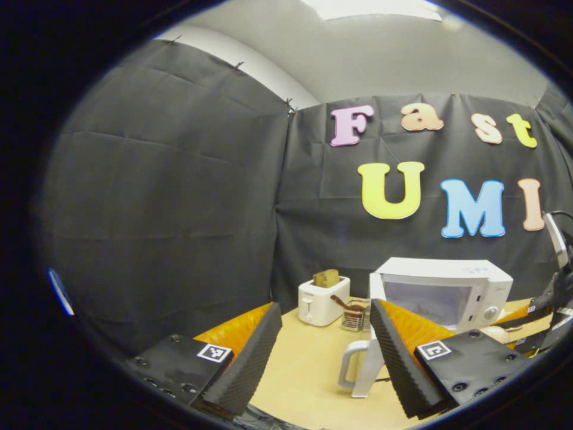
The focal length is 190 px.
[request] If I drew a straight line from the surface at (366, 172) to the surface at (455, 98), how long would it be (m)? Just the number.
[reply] 0.914
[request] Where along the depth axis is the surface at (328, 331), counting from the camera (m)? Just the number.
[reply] 0.548
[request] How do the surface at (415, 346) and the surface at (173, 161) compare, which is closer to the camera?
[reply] surface at (415, 346)
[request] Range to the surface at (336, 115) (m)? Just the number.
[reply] 1.115
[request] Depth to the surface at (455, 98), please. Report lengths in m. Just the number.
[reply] 0.614
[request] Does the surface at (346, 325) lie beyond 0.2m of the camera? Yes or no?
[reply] Yes.
